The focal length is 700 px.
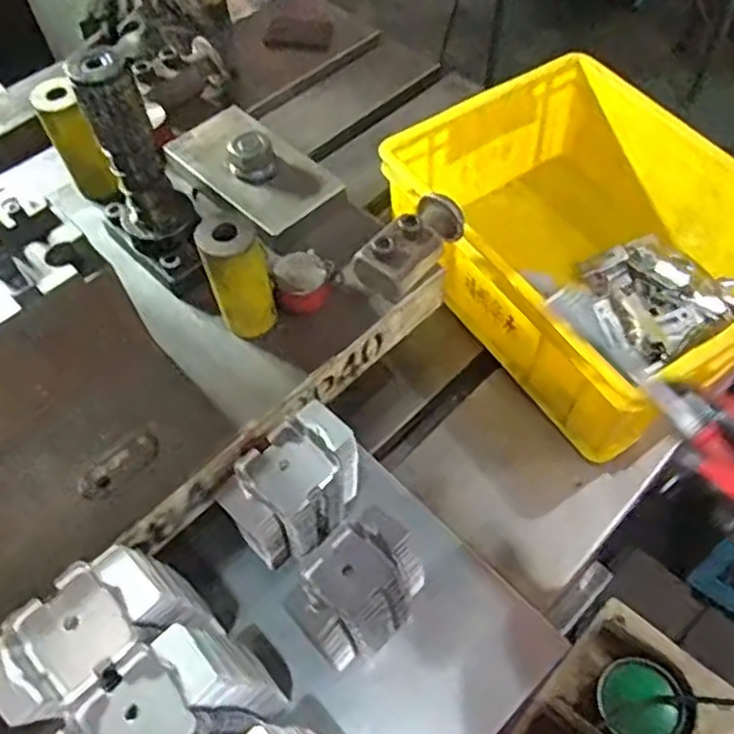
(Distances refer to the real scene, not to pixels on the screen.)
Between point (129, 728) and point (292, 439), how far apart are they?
0.187 m

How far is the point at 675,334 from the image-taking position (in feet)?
2.042

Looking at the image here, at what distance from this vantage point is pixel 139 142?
0.478 m

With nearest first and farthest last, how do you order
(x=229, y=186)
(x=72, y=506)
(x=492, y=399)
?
(x=72, y=506), (x=229, y=186), (x=492, y=399)

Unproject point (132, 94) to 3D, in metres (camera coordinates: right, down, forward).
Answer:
(-0.154, -0.179, 0.463)

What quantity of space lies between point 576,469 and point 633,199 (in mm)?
338

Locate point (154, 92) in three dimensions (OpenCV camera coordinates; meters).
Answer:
(-0.198, -0.258, 0.658)

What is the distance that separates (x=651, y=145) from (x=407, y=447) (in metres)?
0.383

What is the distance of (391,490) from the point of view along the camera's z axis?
0.600 meters

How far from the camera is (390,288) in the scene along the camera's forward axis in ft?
1.744

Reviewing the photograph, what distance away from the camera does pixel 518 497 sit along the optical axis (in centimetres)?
59.1

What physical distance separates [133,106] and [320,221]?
0.573 feet

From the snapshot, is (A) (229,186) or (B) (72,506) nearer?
(B) (72,506)

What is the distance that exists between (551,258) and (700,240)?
151 mm

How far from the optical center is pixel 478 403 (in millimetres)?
647

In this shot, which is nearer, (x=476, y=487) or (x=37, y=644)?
(x=37, y=644)

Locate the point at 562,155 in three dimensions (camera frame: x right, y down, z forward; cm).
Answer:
(22.4, -24.3, 78.3)

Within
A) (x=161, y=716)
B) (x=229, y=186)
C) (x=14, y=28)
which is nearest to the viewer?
(x=161, y=716)

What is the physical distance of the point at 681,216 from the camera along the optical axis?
697 millimetres

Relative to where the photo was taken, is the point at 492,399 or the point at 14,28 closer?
the point at 492,399

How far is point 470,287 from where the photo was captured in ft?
2.132

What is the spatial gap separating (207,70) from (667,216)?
49.2 centimetres

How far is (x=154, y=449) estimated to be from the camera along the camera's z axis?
0.496 m
